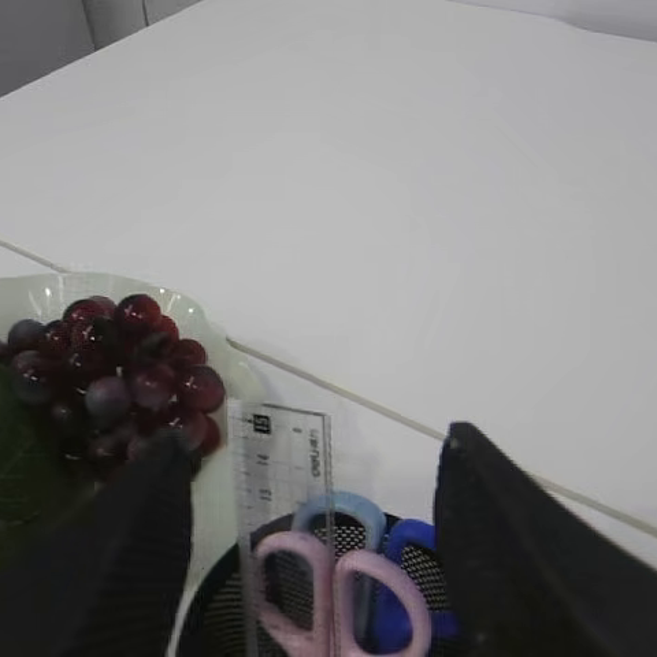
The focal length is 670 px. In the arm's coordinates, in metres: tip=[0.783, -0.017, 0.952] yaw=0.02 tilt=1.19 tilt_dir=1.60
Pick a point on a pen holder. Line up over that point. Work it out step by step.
Pen holder: pixel (225, 608)
Spot straight below the gripper: (313, 602)
Error right in the image ≈ -0.024 m
Error up in the image ≈ 0.002 m
Image right, in the arm's axes = (cos(yaw), sin(yaw)) = (cos(0.02), sin(0.02)) = (1.000, 0.020)
Image up, in the arm's axes = (-sin(yaw), cos(yaw)) = (-0.020, 1.000)
Move = error right · image right + error up · image up = -0.024 · (1.000, 0.020) + 0.002 · (-0.020, 1.000) = (-0.024, 0.002) m
Target = tip + move = (0.783, -0.017) + (-0.024, 0.002) = (0.759, -0.015) m
Distance to move = √((-0.024)² + 0.002²) = 0.024 m
Lined up before moving (within 0.02 m)? 0.024 ≥ 0.02, so no
